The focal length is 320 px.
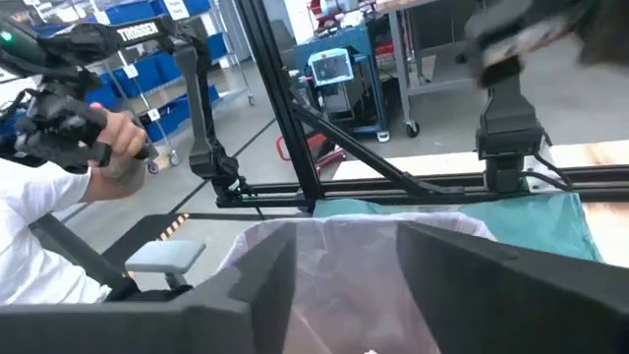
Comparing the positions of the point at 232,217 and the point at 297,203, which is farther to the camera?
the point at 232,217

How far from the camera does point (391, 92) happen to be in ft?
10.265

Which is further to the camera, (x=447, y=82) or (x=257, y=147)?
(x=257, y=147)

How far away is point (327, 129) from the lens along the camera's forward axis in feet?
1.936

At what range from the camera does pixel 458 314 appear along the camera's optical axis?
6.7 centimetres

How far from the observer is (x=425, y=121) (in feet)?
8.946

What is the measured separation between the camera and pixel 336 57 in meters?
2.375

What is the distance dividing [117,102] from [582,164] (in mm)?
3757

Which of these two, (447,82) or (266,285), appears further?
(447,82)

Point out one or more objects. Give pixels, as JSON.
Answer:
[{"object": "bag", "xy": [343, 257]}]

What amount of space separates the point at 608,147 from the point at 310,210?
22.97 inches

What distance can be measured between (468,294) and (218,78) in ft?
16.987

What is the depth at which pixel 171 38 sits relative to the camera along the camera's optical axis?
2.180 feet

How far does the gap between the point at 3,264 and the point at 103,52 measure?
1.477 feet

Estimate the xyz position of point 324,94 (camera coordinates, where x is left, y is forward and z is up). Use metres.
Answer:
(-0.079, 2.676, 0.711)

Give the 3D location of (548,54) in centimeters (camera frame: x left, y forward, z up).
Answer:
(-240.5, 324.3, 128.7)

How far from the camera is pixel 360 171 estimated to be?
76.1 centimetres

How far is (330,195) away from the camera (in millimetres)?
695
